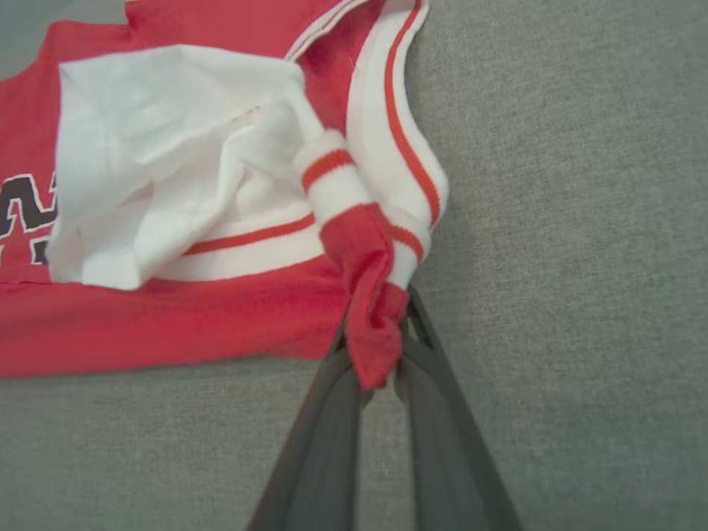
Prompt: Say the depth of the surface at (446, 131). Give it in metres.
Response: About 0.144 m

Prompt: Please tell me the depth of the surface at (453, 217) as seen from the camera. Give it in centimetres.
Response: About 13.3 cm

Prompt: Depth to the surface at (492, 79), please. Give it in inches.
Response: About 5.6 in

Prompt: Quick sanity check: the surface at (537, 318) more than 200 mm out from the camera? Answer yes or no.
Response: No

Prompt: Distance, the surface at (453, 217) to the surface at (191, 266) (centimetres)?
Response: About 10.2 cm

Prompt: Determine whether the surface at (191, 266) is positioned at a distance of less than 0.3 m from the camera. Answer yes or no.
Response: Yes

